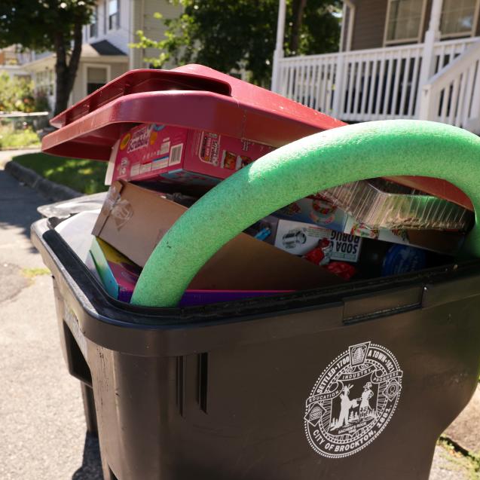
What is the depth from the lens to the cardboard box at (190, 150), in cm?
117.3
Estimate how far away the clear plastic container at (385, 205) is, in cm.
109.4
